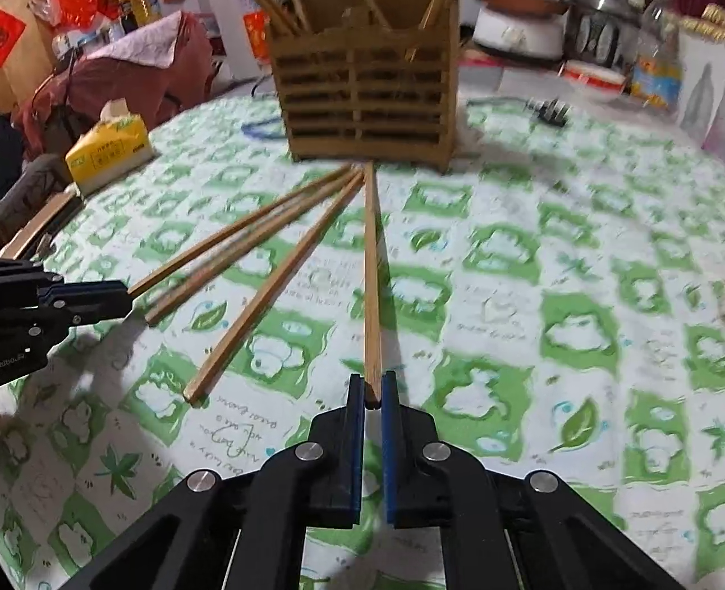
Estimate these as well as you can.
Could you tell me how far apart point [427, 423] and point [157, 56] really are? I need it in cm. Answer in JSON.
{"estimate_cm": 194.8}
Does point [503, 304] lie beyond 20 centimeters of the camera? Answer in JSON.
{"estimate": false}
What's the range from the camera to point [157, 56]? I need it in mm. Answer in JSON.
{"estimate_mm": 1187}
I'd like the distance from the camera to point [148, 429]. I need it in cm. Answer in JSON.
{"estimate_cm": 13.2}
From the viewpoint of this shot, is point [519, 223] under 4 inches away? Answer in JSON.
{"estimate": false}
